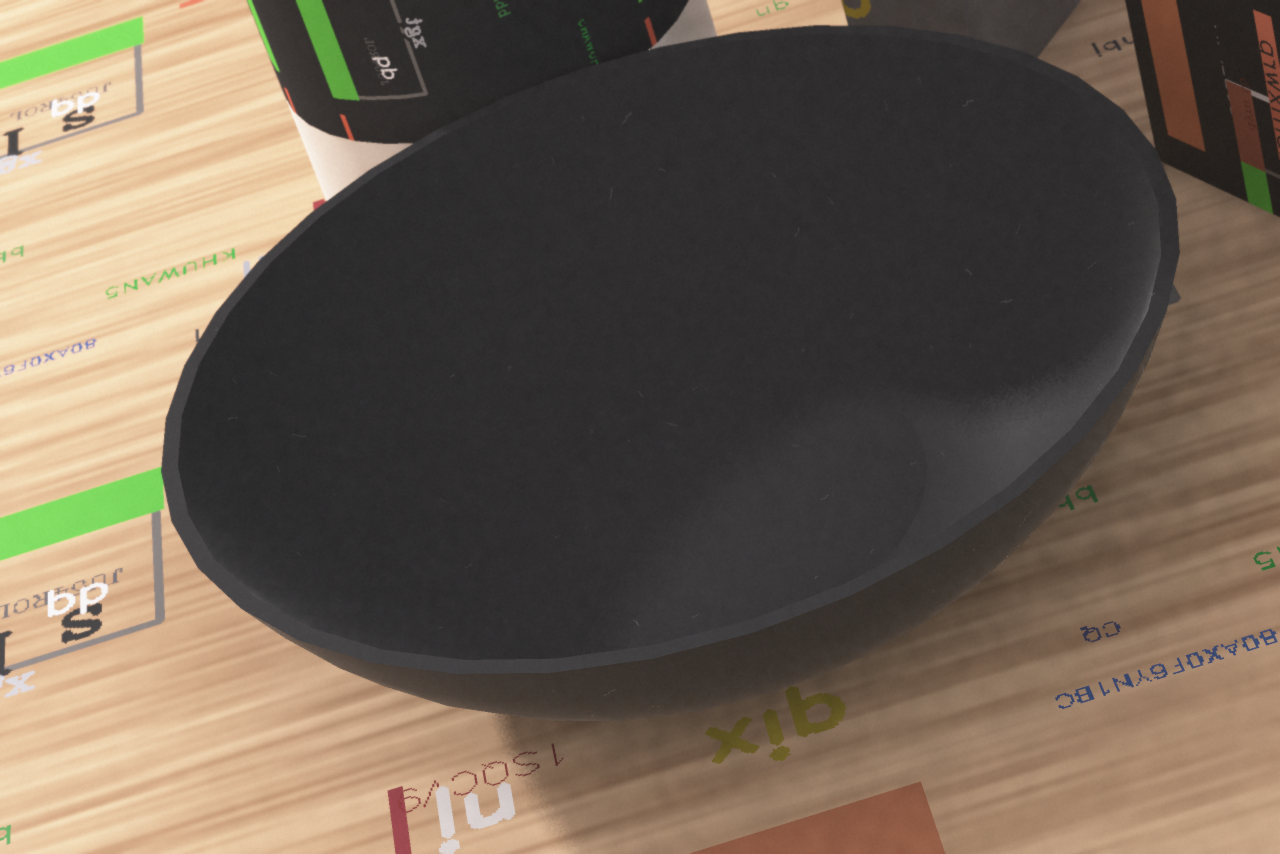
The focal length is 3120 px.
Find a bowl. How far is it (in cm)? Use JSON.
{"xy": [677, 370], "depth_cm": 58.3}
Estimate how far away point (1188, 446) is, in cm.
53.3
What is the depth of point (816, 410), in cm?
56.3
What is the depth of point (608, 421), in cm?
57.7
